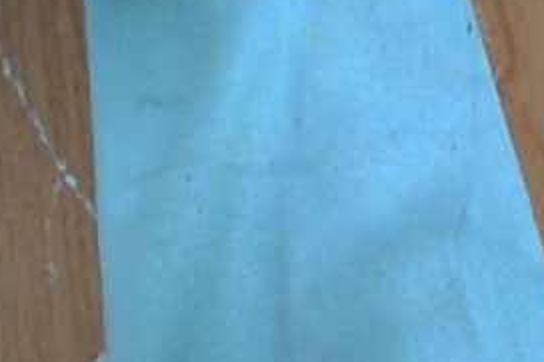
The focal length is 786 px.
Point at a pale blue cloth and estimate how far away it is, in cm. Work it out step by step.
Pixel: (331, 243)
Endpoints: (102, 279), (522, 183)
Apparent size = √((522 − 102)² + (279 − 183)²) = 431 px
Actual size ≈ 7.1 cm
Distance from the camera = focal length × actual size ÷ apparent size = 786 × 7.1 ÷ 431 = 12.9 cm
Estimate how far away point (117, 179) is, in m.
0.137
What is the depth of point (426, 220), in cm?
11.8
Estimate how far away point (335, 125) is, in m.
0.126
